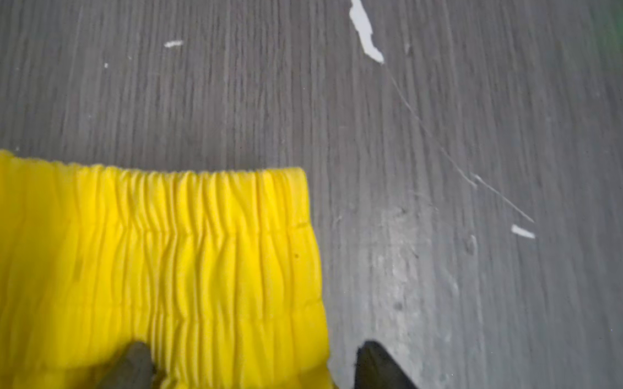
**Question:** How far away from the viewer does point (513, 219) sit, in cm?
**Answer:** 14.3 cm

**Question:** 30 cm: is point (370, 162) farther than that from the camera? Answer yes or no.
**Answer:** no

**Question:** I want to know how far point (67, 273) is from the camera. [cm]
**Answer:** 8.2 cm

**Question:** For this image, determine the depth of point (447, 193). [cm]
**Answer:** 13.8 cm

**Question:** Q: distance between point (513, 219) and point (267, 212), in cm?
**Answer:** 9.5 cm

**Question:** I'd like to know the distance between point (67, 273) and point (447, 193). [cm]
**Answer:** 11.9 cm

